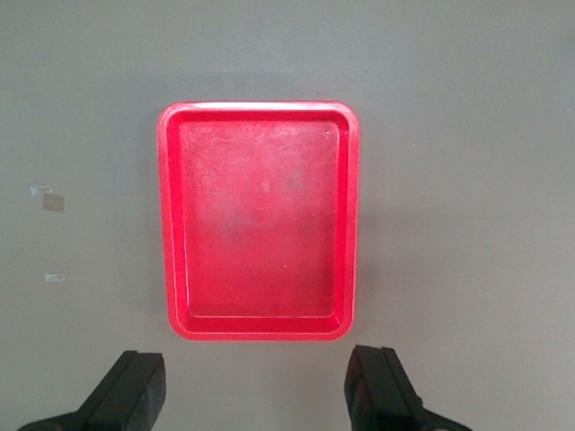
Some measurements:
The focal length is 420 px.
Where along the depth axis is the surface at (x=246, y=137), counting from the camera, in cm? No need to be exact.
58 centimetres

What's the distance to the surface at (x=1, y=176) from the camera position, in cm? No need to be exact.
59 centimetres

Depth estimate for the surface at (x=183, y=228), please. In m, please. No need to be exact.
0.60 metres

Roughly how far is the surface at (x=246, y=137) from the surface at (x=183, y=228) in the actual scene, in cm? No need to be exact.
16 centimetres

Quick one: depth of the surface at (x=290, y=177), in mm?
585 millimetres

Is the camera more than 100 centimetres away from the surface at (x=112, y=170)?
no

